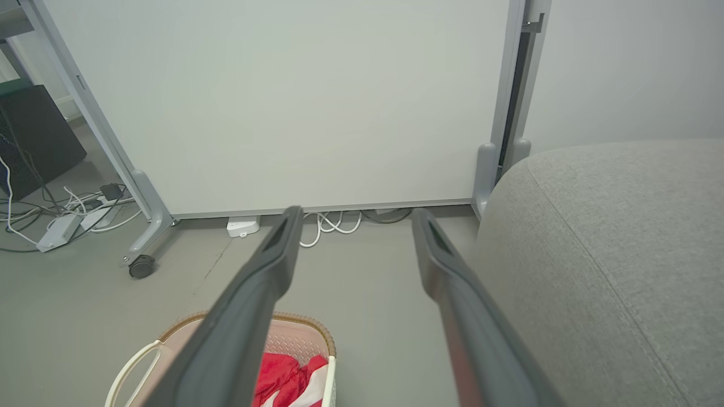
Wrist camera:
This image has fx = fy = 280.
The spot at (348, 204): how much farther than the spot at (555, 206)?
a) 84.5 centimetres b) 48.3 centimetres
b)
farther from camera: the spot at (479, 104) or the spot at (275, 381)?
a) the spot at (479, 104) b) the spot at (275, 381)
a)
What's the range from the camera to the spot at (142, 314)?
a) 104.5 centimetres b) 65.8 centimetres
b)
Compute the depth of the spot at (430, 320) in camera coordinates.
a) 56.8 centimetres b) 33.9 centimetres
a)
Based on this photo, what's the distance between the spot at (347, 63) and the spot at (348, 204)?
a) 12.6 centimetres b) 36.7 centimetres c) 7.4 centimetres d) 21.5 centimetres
b)
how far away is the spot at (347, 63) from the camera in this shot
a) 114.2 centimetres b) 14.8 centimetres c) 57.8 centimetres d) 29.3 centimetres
c)
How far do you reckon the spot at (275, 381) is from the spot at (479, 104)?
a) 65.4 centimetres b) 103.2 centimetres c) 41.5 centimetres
a)
